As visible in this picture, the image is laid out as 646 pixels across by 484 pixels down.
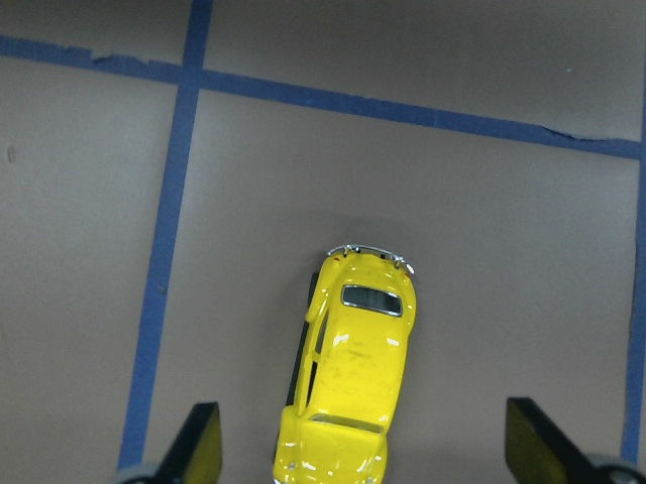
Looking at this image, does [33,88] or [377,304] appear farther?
[33,88]

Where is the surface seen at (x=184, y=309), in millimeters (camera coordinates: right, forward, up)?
(-66, 212, -32)

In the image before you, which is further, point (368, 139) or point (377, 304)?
point (368, 139)

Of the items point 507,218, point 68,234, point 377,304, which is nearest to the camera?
point 377,304

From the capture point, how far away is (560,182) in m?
0.236

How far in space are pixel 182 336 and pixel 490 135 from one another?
177mm

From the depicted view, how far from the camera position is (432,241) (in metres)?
0.227

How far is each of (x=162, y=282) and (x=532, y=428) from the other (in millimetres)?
159

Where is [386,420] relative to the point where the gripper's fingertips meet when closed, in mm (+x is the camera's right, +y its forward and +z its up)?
(12, 26, -13)

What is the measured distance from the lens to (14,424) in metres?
0.200

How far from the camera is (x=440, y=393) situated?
0.221 m

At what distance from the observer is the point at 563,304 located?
0.231 meters

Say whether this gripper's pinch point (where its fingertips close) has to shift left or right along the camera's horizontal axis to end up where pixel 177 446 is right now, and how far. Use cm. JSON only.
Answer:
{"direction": "left", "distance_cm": 5.0}

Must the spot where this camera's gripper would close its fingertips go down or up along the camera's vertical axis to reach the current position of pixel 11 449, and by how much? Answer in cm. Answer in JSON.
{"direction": "down", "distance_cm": 3.1}

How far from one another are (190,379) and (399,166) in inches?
5.48

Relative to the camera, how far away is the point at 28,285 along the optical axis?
0.205 metres

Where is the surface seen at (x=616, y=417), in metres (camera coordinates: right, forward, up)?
(0.142, 0.230, -0.089)

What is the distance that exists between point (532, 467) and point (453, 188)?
0.443 feet

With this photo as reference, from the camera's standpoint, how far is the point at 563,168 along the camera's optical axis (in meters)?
0.237

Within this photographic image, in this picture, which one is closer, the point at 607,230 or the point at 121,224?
the point at 121,224

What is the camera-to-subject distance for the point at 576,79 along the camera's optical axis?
0.242 m

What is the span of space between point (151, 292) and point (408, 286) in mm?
114

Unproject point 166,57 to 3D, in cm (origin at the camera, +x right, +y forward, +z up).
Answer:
(-7.7, 22.0, 8.5)

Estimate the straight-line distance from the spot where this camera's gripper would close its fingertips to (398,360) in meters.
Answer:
0.033

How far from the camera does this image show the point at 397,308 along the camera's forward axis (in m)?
0.188

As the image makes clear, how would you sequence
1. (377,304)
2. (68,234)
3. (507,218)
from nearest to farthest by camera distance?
(377,304), (68,234), (507,218)
